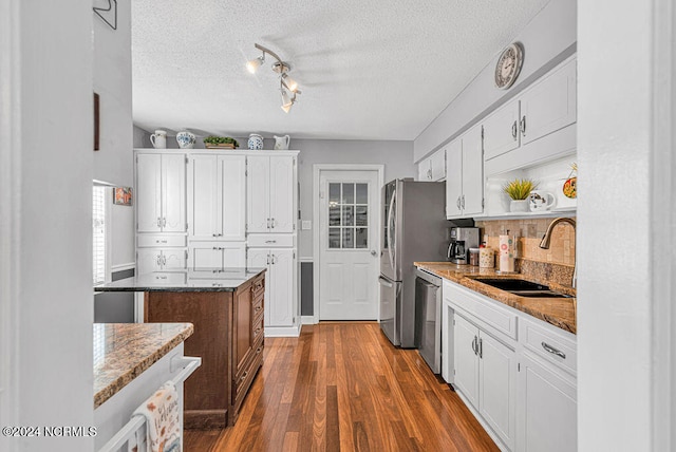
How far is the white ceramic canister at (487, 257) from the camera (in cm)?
309.8
